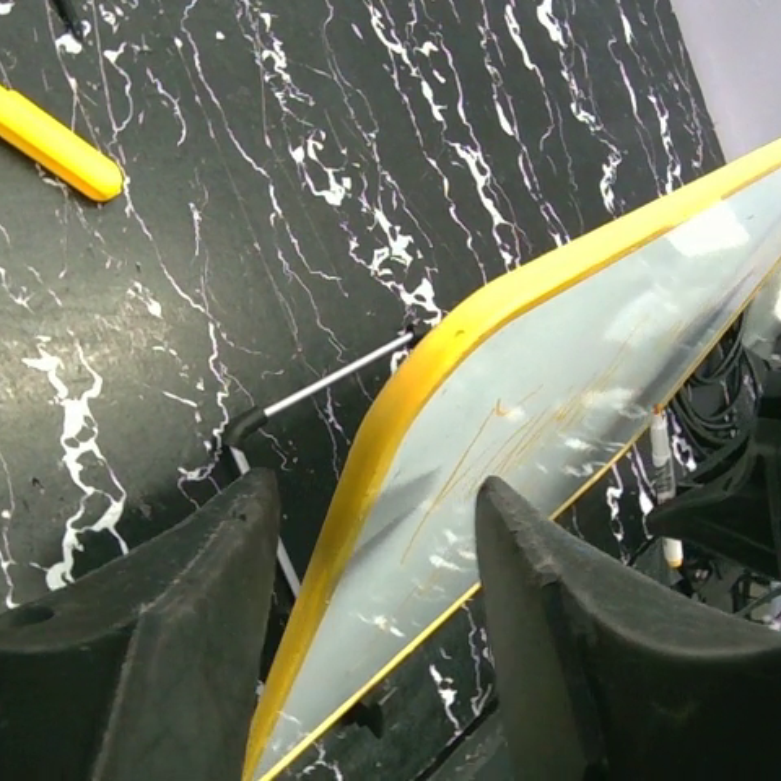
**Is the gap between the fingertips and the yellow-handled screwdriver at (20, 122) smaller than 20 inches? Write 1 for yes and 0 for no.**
1

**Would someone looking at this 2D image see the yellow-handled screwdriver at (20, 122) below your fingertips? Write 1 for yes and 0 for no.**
0

